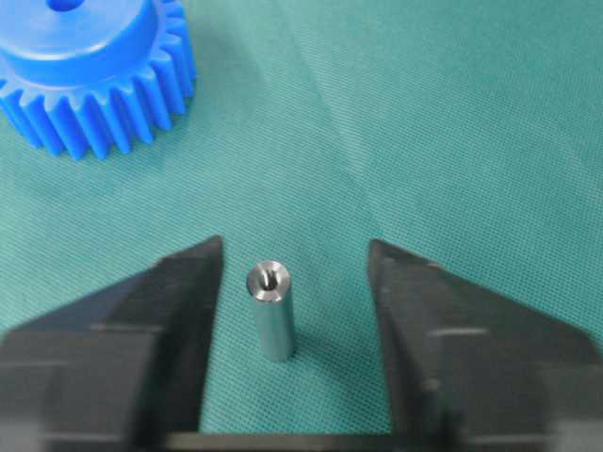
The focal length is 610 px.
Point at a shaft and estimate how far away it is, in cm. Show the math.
Position in the image: (272, 310)
Endpoints: (254, 312), (292, 309)
Apparent size = sqrt((292 - 254)**2 + (312 - 309)**2) = 38 px
Physical size ~ 1.0 cm
Distance from the camera = focal length * physical size / apparent size = 610 * 1.0 / 38 = 16.1 cm
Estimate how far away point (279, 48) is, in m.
0.26
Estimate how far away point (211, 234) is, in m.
0.22
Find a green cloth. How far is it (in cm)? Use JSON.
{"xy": [451, 121], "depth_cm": 24.1}
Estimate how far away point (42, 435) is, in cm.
7.8
